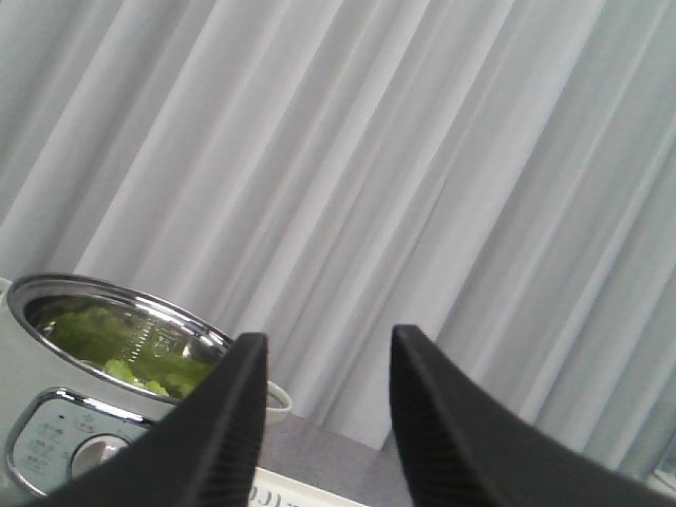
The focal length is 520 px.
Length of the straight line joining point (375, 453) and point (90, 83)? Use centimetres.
72.3

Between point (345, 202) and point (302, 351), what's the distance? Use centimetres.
25.8

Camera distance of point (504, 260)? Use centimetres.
92.0

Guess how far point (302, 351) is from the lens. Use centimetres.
87.7

